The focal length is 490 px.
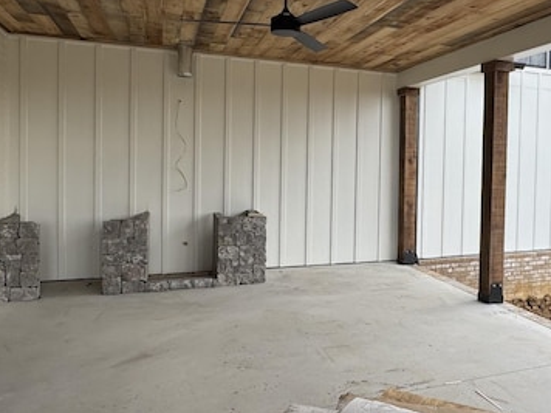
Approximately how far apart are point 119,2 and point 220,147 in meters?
2.40

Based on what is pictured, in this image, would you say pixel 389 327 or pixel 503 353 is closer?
pixel 503 353

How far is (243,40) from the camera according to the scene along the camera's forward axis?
223 inches

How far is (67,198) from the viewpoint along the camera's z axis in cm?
628

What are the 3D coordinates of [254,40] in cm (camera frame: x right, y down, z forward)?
(-22, -192, 564)

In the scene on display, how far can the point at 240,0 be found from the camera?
4198 millimetres

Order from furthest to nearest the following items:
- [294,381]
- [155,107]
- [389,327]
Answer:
[155,107]
[389,327]
[294,381]

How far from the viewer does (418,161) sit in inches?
279

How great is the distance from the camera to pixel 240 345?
4.23 m

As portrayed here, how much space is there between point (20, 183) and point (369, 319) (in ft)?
14.1

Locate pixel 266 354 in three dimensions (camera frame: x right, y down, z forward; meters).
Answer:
(-0.04, 1.16, 4.02)

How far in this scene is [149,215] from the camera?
6165 mm

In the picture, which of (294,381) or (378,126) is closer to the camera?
(294,381)

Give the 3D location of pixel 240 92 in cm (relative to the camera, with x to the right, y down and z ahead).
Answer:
(-43, -153, 655)

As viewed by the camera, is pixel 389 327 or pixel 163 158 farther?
pixel 163 158

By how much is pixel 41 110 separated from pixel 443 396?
212 inches

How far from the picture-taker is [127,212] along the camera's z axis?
643 cm

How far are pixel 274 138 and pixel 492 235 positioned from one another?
123 inches

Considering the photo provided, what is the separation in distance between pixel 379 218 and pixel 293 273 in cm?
157

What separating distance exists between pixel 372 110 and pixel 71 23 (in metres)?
3.89

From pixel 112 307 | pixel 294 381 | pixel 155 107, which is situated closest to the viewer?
pixel 294 381

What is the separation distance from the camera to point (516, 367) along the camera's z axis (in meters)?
3.58

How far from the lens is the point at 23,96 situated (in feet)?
20.0
